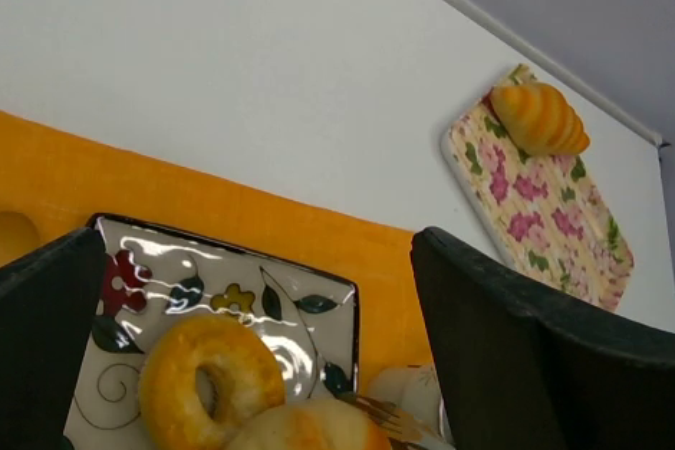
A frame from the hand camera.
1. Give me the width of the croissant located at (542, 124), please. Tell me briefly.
The croissant located at (542, 124): about 7.0 centimetres.
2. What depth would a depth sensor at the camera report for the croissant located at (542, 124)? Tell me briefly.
Maybe 59.2 centimetres.
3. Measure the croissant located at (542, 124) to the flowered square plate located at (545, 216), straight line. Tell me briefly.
About 10.6 centimetres apart.
